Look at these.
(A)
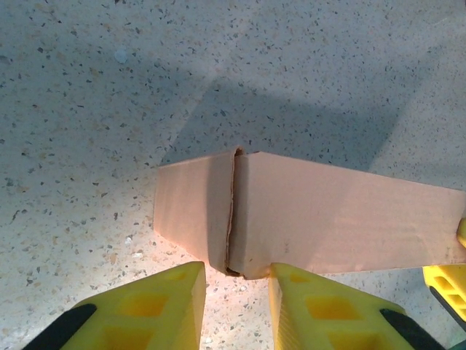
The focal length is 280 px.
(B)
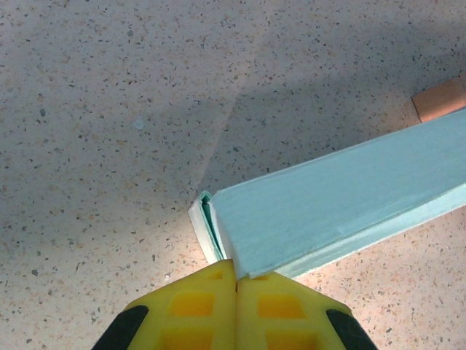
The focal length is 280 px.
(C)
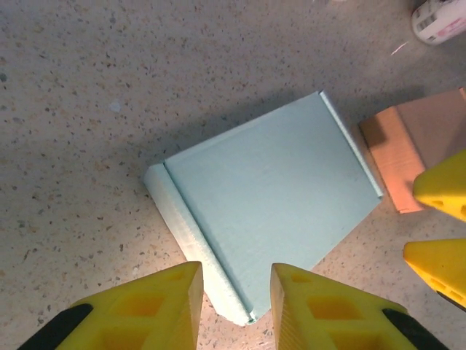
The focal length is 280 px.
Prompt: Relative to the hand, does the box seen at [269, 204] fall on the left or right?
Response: Right.

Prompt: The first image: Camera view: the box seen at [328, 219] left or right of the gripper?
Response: Right.

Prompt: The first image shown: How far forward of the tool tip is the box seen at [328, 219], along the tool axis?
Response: 28 mm.

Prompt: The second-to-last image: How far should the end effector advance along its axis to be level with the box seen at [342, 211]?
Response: 13 mm.

